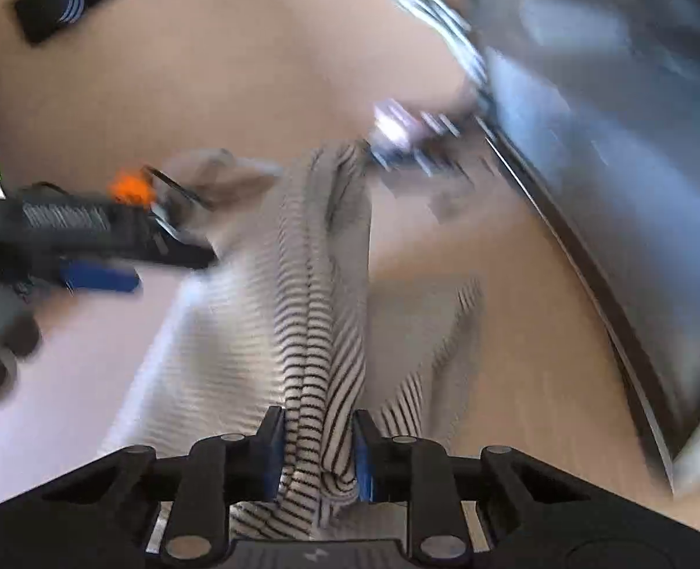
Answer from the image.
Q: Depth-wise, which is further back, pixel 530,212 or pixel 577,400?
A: Pixel 530,212
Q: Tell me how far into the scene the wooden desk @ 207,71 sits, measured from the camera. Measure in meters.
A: 0.424 metres
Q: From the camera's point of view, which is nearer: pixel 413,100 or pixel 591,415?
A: Pixel 591,415
